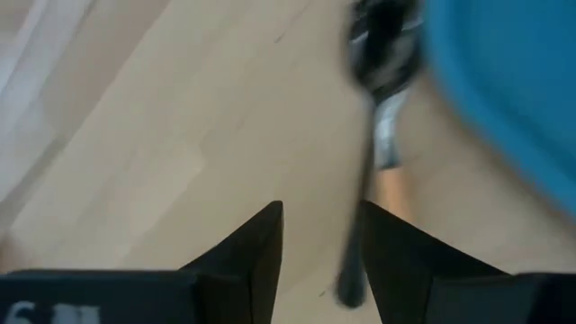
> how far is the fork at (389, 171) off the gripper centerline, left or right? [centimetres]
4.4 centimetres right
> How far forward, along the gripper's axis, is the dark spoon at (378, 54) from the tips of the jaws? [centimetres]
6.5 centimetres
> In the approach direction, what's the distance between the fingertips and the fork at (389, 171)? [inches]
2.0 inches
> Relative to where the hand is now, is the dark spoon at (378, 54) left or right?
right
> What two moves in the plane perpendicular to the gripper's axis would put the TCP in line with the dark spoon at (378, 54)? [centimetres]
3.5 centimetres right, then 5.8 centimetres up
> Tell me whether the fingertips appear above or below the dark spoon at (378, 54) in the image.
below
